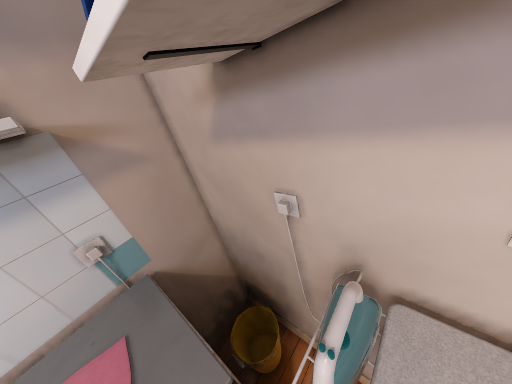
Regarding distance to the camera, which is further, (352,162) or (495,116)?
(352,162)

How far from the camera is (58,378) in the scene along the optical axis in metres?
0.546

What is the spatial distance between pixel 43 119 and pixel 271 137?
0.686m

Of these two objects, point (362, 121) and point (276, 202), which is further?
point (276, 202)

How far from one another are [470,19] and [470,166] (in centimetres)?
19.3

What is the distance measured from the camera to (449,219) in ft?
1.112

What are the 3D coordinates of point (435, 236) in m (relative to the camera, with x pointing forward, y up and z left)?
(0.370, -0.089, -0.358)

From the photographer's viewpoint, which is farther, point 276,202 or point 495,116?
point 276,202

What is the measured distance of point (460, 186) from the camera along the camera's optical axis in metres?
0.305

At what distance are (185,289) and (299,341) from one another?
2.600 ft

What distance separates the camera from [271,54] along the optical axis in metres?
0.382

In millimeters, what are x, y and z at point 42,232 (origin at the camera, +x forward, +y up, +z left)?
(589, -129, 678)

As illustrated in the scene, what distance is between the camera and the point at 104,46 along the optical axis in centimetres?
18.8

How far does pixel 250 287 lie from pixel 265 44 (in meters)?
1.370

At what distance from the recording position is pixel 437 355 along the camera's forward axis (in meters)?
0.372

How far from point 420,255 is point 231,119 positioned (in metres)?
0.582

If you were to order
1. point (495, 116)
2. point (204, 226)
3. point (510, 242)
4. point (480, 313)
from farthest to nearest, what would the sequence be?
point (204, 226) → point (480, 313) → point (510, 242) → point (495, 116)

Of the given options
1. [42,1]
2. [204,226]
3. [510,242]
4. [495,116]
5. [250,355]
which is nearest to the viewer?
[495,116]

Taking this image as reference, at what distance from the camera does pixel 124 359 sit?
0.537 metres

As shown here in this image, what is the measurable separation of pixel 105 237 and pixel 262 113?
743 millimetres

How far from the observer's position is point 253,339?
1.239 metres

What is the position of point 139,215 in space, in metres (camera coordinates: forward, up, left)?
(0.791, -0.100, 0.497)

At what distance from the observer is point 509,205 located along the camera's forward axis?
28.1 cm
